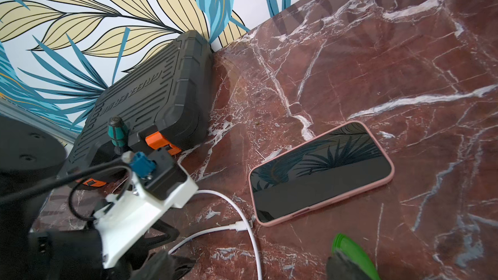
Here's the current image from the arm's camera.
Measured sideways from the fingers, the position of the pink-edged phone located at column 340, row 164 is 9.8 cm to the right.
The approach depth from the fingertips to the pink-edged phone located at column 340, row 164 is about 11.7 cm.
